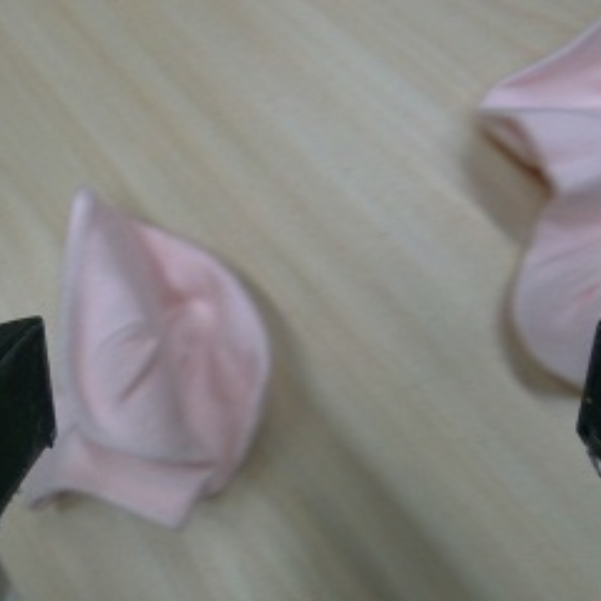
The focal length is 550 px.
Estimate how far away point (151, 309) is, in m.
0.16
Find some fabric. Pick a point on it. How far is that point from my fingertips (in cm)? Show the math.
Where the fingertips would meet: at (307, 331), depth ≈ 11.2 cm
Fabric: at (161, 361), depth ≈ 15.4 cm
Ahead = object depth - fingertip depth = 15.4 - 11.2 = 4.2 cm
Right of the fingertips ≈ -3.8 cm
Down from the fingertips ≈ 1.1 cm
Total distance = √(ahead² + right² + down²) = √(4.2² + (-3.8)² + 1.1²) = 5.8 cm
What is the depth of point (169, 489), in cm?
15.4
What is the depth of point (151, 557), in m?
0.17
